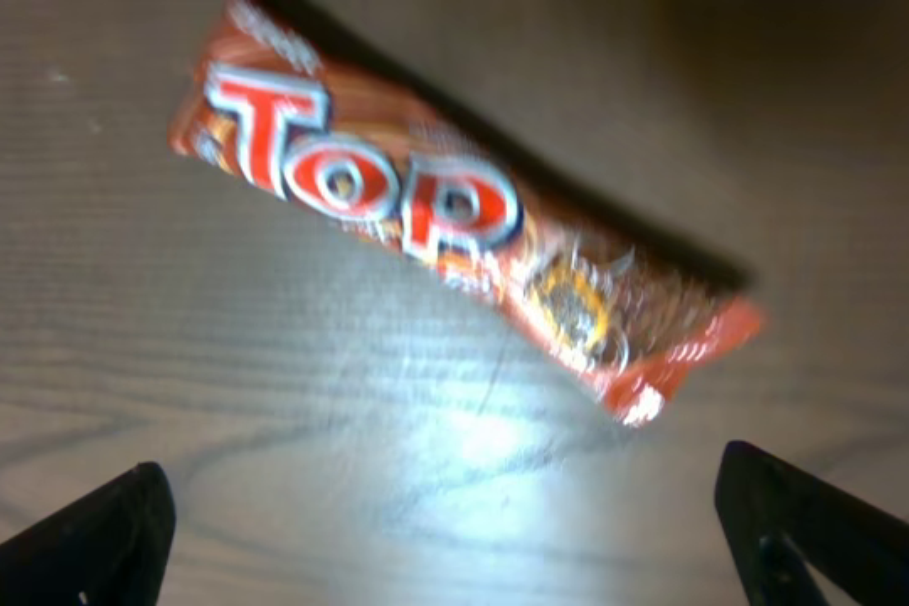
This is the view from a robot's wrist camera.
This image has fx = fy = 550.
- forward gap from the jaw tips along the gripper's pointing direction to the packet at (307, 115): 3.3 in
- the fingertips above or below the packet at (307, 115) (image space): below
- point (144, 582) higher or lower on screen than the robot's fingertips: lower
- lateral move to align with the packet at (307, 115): left 1.4 in
